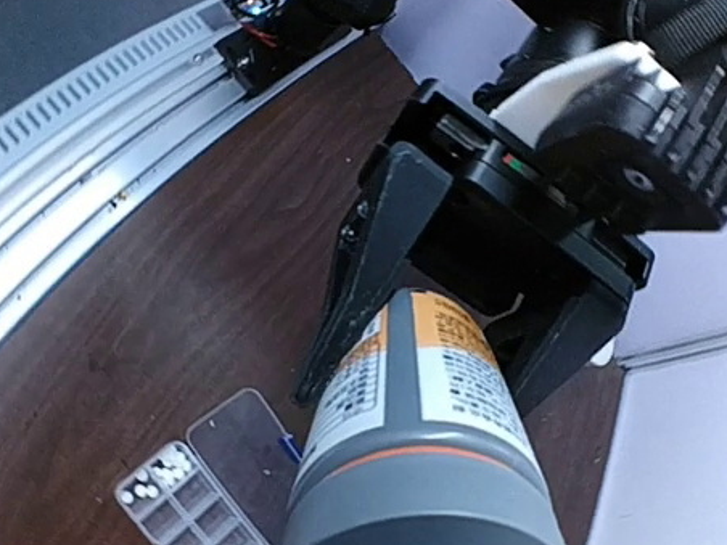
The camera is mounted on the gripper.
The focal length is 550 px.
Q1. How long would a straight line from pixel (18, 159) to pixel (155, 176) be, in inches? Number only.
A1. 4.6

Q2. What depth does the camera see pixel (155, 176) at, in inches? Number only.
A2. 16.7

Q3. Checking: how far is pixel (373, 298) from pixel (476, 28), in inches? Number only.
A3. 25.0

